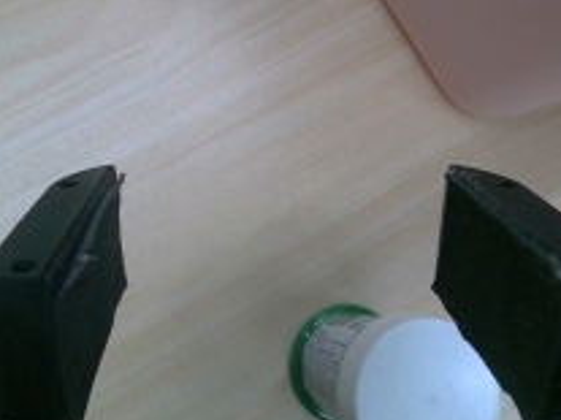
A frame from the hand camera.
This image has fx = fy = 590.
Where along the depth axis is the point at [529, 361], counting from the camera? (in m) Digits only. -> 0.081
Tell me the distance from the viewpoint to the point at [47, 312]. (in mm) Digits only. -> 68
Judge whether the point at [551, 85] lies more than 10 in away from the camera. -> no
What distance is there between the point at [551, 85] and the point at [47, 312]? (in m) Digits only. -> 0.166
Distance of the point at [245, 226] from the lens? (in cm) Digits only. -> 19.9
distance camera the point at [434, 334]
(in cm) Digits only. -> 15.6
